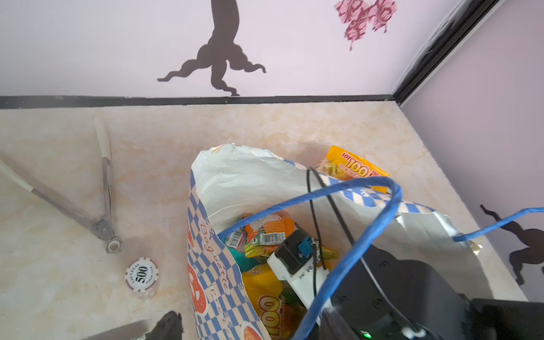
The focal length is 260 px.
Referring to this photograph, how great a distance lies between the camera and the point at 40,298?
0.311 meters

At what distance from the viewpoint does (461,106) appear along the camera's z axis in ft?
2.459

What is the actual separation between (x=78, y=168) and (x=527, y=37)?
952 mm

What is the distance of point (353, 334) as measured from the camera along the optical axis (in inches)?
3.10

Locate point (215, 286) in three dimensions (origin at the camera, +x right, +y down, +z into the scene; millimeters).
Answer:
(-45, 86, 196)

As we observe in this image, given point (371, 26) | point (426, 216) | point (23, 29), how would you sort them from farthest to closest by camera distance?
point (371, 26), point (23, 29), point (426, 216)

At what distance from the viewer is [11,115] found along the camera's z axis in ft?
1.387

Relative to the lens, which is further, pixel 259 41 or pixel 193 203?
pixel 259 41

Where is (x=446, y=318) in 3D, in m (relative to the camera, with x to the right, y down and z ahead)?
(0.108, 0.088, 0.169)

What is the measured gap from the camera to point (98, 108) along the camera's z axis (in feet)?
1.601

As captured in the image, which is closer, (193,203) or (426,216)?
(193,203)

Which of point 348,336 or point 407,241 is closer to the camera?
point 348,336

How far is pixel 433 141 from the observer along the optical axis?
82.3 cm

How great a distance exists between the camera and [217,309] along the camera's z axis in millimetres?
205

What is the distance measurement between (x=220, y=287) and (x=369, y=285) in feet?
0.355

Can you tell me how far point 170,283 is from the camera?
37.5cm

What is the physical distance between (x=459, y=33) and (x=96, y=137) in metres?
0.894

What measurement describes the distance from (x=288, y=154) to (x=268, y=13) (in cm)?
27.4

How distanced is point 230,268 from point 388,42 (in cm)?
74.8

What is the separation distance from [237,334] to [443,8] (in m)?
0.831

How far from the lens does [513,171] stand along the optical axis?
665mm

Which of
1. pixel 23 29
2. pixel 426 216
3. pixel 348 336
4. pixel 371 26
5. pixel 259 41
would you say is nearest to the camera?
pixel 348 336

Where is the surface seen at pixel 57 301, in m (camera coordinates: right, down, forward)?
(-0.292, 0.167, 0.316)
